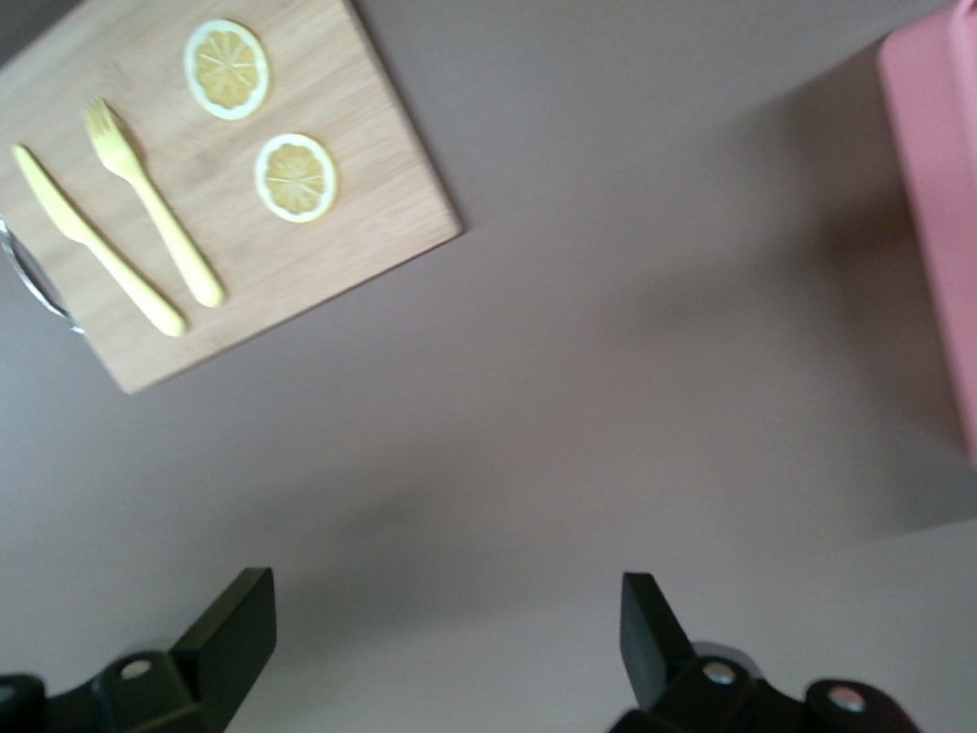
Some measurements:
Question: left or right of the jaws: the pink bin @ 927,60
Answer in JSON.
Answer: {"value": "right"}

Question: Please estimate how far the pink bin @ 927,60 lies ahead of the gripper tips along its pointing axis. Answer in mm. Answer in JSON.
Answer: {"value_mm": 138}

